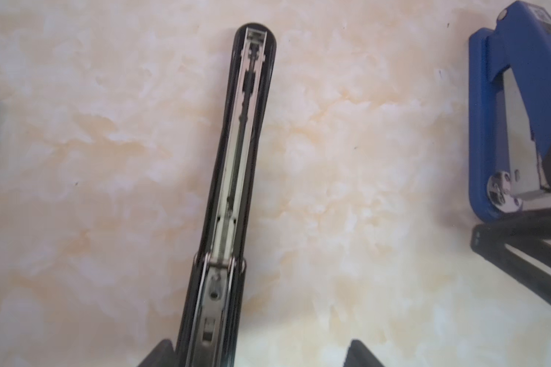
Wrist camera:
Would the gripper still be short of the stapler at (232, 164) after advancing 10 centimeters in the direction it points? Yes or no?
no
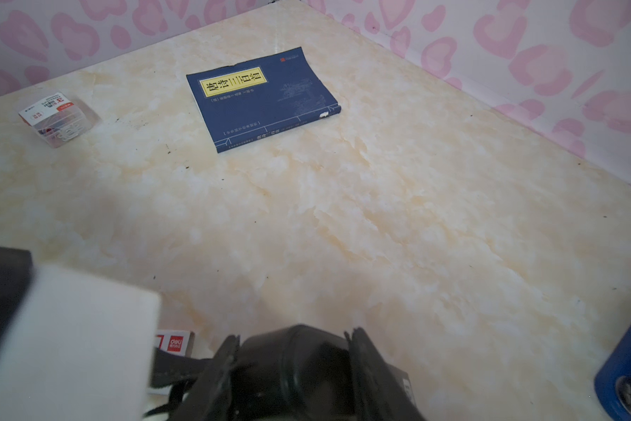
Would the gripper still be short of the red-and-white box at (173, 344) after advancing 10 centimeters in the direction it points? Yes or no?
no
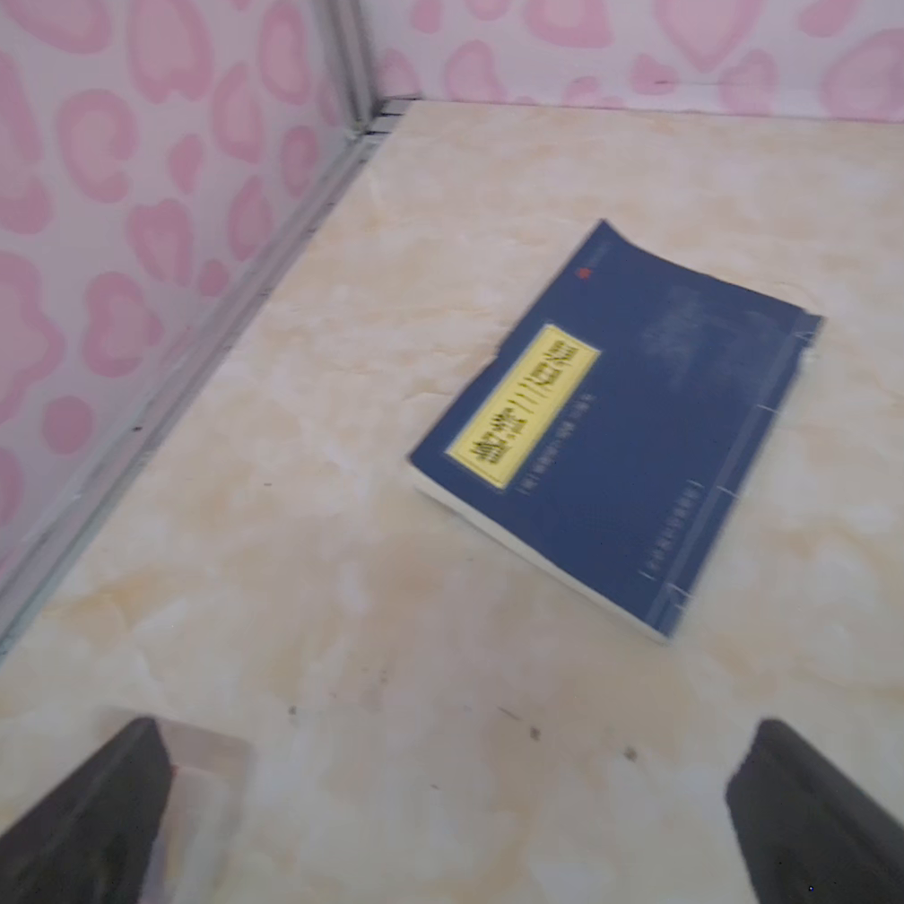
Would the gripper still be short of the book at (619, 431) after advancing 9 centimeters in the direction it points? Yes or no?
yes
